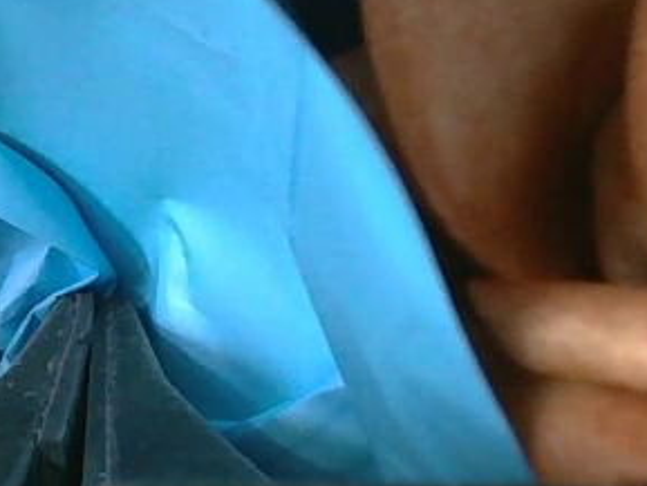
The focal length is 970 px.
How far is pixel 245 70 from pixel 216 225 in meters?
0.03

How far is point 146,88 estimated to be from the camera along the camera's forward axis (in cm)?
10.5

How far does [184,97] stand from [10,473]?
4.4cm

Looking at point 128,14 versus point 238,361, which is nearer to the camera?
point 128,14

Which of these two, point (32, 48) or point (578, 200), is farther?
point (32, 48)

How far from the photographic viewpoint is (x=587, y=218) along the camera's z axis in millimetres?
81

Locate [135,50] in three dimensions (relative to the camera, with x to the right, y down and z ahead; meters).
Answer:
(-0.020, -0.020, 0.100)

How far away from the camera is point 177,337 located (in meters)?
0.13

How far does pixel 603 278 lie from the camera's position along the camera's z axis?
8.1cm

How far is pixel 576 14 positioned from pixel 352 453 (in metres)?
0.06

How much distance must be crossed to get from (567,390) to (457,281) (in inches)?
0.44

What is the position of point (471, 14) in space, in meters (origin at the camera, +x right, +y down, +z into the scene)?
(0.010, -0.017, 0.074)

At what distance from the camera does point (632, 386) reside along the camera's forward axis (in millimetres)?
72

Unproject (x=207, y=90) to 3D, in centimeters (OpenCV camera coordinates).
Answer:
(-1.2, -1.6, 10.0)

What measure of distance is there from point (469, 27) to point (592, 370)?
26 mm

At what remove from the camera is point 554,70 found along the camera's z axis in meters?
0.08

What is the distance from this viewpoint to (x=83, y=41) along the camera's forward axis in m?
0.10

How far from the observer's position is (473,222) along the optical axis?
0.07 m

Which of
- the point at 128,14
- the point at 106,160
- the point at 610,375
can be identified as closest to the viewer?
the point at 610,375

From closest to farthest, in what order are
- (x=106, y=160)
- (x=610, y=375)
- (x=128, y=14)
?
(x=610, y=375) < (x=128, y=14) < (x=106, y=160)

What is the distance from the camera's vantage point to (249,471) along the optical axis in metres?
0.08

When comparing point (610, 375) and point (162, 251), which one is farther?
point (162, 251)

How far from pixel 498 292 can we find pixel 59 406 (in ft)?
0.15
